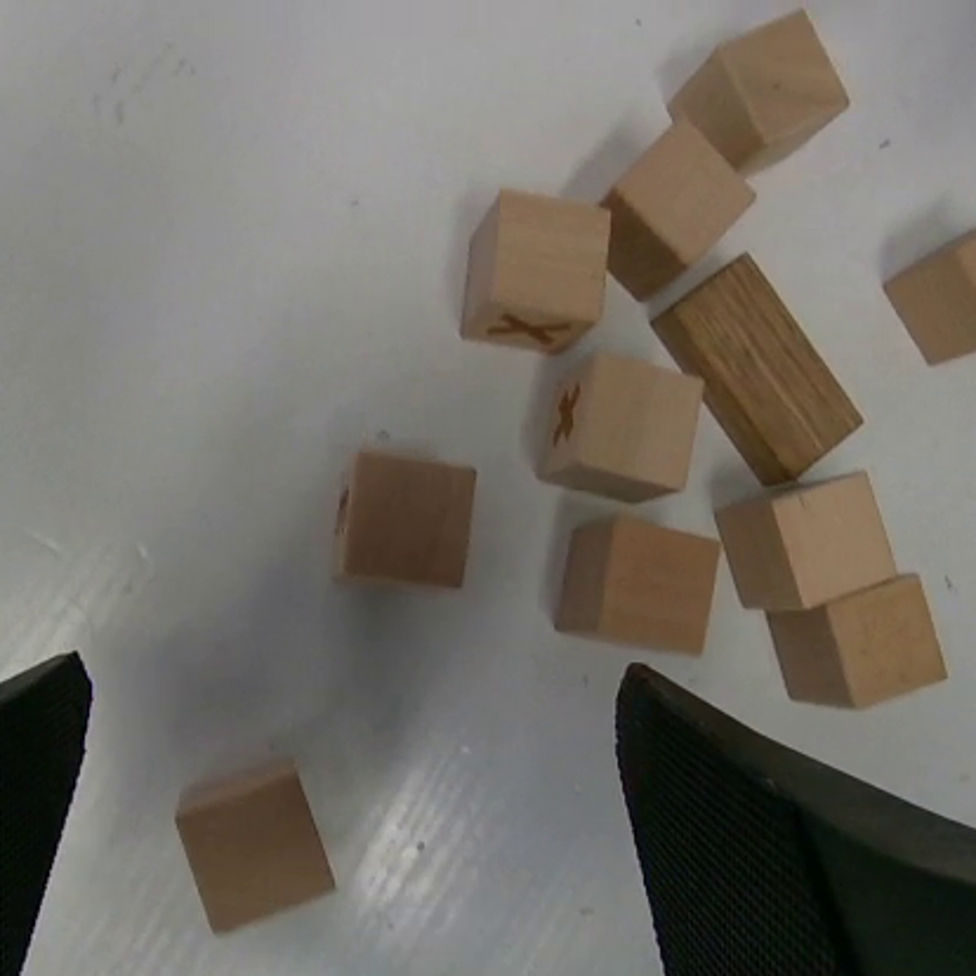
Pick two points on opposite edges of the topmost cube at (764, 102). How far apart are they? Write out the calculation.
Actual span ≈ 3.4 cm
Opposite edges: (725, 43), (794, 147)
Span in the image = √((794 − 725)² + (147 − 43)²) = 125 px
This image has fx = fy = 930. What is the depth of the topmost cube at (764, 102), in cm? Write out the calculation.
Distance = focal length × actual span ÷ span in the image = 930 × 3.4 ÷ 125 = 25.3 cm
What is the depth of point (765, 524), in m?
0.243
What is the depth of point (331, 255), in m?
0.251
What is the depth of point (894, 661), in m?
0.242
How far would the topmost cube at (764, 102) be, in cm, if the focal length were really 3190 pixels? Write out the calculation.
Distance = focal length × actual span ÷ span in the image = 3190 × 3.4 ÷ 125 = 86.8 cm
